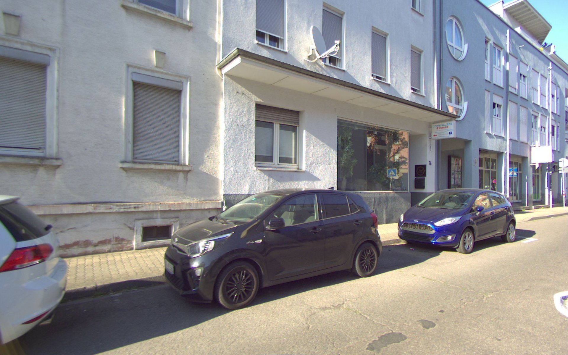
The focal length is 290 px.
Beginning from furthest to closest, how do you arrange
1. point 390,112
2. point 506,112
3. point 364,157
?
point 506,112, point 364,157, point 390,112

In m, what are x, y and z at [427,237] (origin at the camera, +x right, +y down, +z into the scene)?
(3.36, 1.33, 6.90)

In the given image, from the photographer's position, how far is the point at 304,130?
8606 mm

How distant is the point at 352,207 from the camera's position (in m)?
4.95

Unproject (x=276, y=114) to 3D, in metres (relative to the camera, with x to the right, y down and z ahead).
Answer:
(-0.27, -1.79, 8.32)

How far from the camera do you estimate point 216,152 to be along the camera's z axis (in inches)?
282

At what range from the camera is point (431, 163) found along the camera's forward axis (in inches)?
502

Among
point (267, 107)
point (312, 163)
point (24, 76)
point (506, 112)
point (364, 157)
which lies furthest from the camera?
point (506, 112)

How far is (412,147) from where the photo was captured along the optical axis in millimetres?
12702

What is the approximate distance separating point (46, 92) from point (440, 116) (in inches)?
495

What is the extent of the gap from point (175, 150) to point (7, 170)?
2870 millimetres

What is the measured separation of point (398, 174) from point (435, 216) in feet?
15.6

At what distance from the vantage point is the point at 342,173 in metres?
9.86

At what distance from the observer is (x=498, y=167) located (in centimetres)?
1718

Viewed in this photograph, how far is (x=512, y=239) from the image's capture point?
809 cm

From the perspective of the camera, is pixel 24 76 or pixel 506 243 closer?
pixel 24 76

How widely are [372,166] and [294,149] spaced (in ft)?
12.6

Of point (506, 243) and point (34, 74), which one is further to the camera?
point (506, 243)

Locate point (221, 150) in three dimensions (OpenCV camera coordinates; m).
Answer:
(-1.60, -0.68, 7.15)

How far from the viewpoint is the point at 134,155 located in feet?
20.6

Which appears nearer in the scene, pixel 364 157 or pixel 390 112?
pixel 390 112

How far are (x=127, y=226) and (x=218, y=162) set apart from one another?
2.39 metres

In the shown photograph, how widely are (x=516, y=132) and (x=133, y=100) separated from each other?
72.1ft
